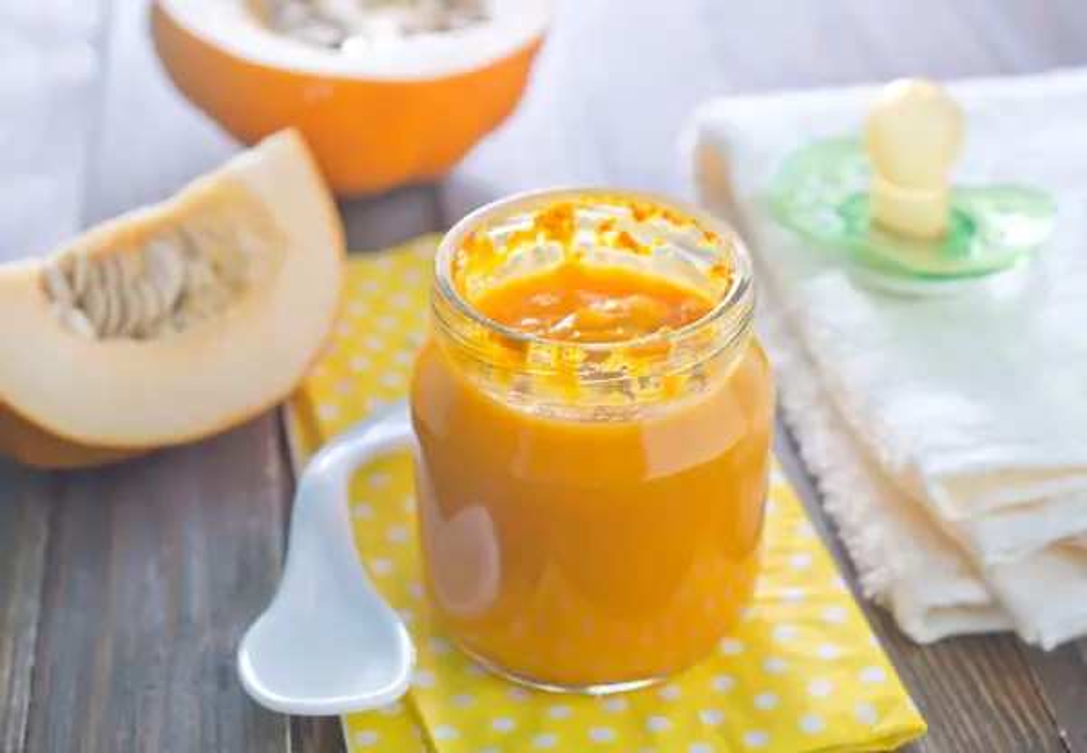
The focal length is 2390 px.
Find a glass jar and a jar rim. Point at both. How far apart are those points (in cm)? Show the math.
Glass jar: at (593, 457), depth ≈ 37.5 cm
Jar rim: at (596, 192), depth ≈ 41.4 cm
Difference in the image plane ≈ 4.5 cm
Depth difference = 41.4 - 37.5 = 3.9 cm
Straight-line distance = √(difference in the image plane² + depth difference²) = √(4.5² + 3.9²) = 6.0 cm
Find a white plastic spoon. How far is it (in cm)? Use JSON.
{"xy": [328, 598], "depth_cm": 39.9}
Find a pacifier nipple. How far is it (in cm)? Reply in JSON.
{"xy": [912, 158], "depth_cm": 46.4}
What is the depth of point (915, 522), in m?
0.418
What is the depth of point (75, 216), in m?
0.511
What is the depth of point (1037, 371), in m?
0.435
